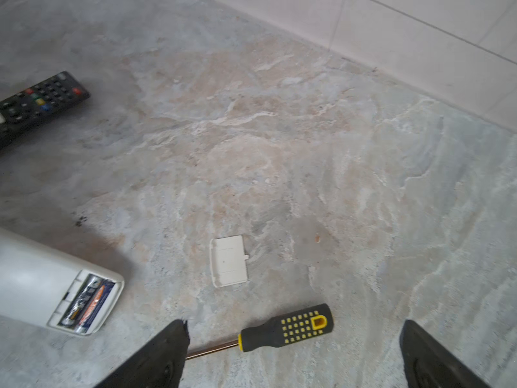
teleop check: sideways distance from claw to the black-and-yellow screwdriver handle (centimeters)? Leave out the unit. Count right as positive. 1.0
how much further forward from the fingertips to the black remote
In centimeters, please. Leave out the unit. 21.2
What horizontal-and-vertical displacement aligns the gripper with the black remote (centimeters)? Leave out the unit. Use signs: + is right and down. (-29.1, -7.3)
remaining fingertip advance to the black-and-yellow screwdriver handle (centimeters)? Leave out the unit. 7.8
